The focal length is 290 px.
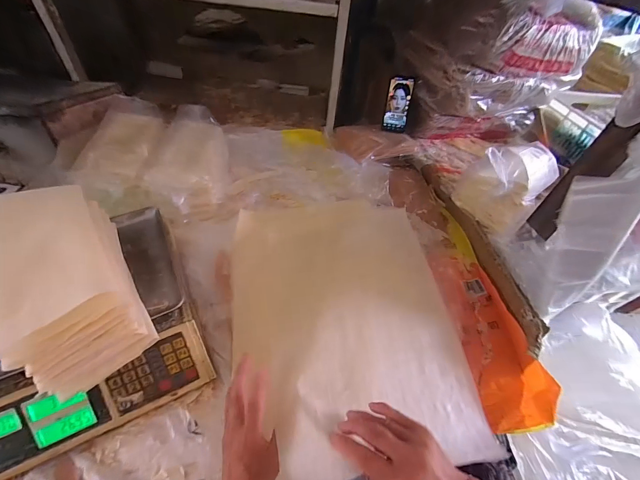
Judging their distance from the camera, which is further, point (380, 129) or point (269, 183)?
point (380, 129)

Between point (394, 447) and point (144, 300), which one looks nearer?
point (394, 447)

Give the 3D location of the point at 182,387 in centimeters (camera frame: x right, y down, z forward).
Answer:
(-20.1, 21.5, 43.0)

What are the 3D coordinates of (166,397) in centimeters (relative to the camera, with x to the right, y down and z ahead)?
(-22.0, 22.6, 42.2)

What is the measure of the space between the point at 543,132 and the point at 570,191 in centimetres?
66.5

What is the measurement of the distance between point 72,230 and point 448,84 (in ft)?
2.892

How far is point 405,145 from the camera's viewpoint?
34.31 inches

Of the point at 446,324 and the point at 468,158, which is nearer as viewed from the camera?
the point at 446,324

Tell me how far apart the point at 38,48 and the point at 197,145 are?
71.9 cm

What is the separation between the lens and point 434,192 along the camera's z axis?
812mm

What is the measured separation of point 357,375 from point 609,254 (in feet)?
1.347

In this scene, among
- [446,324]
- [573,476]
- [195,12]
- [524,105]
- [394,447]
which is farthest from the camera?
[195,12]

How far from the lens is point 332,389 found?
1.269 ft

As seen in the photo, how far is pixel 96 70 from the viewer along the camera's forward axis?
1.241m

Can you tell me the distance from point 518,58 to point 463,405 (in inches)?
33.82

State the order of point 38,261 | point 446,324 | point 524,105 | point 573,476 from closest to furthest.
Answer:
point 38,261 < point 446,324 < point 573,476 < point 524,105

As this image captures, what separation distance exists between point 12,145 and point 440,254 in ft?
3.247

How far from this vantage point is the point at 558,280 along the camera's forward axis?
47.6 centimetres

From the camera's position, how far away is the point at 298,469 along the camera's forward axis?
318mm

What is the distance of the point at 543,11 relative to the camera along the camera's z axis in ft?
2.464

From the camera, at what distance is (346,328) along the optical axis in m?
0.448

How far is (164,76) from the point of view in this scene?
4.003 ft

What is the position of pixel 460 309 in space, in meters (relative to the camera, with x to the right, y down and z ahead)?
(0.282, 0.139, 0.592)
